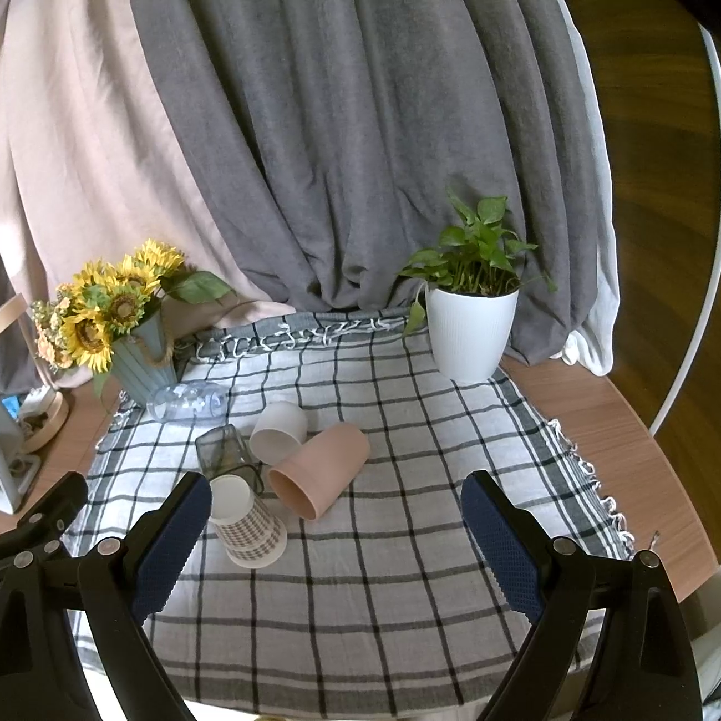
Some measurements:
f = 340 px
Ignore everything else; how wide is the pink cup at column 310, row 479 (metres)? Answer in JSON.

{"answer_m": 0.065}

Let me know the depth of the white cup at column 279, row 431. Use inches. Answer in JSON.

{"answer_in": 15.4}

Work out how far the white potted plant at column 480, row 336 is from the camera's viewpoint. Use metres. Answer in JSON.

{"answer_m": 0.442}

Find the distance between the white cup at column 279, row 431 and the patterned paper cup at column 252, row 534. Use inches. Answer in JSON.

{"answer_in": 5.2}

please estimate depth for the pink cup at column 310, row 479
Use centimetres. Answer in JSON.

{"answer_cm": 33.0}

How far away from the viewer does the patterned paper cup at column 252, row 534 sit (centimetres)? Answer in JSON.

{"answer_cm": 29.4}

